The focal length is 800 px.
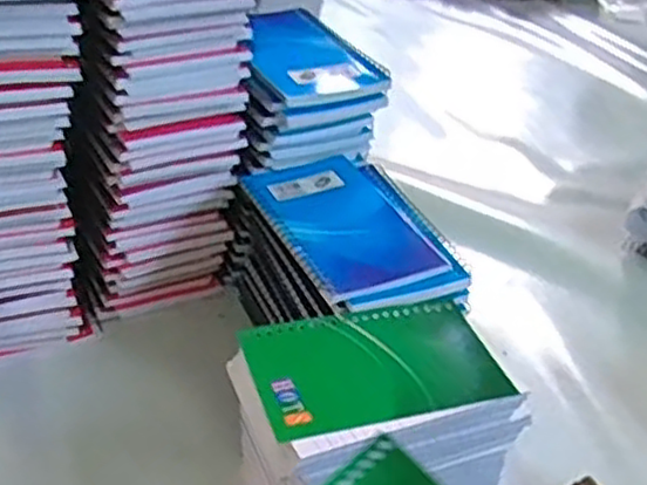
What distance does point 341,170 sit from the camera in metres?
0.557

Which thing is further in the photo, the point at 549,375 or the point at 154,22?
the point at 549,375

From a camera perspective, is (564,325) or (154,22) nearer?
(154,22)

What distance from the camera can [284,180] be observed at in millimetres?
542

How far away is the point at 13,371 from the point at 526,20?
0.896 metres

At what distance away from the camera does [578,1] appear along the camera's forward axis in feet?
4.099

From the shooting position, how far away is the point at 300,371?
0.413 metres

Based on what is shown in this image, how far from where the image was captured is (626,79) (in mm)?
1045

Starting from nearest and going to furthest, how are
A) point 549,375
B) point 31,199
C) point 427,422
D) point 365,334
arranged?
point 427,422 < point 365,334 < point 31,199 < point 549,375

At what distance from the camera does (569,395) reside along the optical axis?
56.6 cm

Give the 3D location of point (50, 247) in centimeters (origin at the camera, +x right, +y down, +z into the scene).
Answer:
(-17.6, 0.3, 51.1)

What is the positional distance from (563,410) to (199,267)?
0.271 meters

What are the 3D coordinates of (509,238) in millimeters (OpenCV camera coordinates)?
(163, -3, 719)

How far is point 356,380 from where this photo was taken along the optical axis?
41.6 cm

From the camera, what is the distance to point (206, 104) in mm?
503

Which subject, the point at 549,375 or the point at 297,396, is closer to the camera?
the point at 297,396

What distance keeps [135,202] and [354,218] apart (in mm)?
144

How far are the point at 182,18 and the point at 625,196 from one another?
484 millimetres

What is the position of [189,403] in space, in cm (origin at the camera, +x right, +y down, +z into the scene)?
(-8.9, 10.7, 52.7)

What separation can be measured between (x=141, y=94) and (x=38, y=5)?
8.2 cm

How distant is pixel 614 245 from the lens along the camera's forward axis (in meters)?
0.725

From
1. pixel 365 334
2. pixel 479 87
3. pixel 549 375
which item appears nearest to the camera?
pixel 365 334

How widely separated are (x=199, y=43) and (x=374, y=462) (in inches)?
11.08
